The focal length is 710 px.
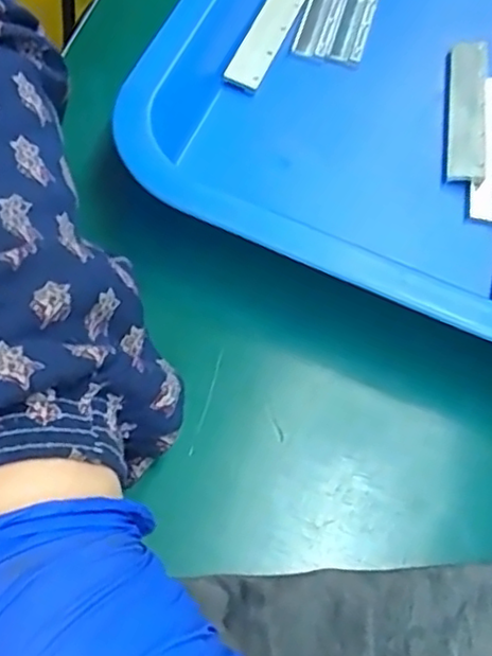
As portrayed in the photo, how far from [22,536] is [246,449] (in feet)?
0.345

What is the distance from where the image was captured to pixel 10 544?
0.163m

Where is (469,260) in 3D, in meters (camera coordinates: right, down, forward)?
(0.092, -0.027, 0.306)

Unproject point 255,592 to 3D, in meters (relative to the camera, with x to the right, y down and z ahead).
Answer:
(0.003, 0.085, 0.221)

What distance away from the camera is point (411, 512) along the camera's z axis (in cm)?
25.1

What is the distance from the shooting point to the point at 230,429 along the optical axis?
257 millimetres

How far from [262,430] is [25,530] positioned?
0.362 feet

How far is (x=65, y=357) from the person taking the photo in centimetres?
18.8

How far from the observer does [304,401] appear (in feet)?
0.886

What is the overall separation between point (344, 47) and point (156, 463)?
21.8 centimetres

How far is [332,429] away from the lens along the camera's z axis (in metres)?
0.262

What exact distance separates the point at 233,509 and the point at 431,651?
0.254 ft

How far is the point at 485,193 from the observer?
0.318m

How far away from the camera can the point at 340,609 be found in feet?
0.717

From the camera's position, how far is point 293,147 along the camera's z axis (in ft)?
1.053

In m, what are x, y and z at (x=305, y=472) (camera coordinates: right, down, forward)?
(0.021, 0.052, 0.252)
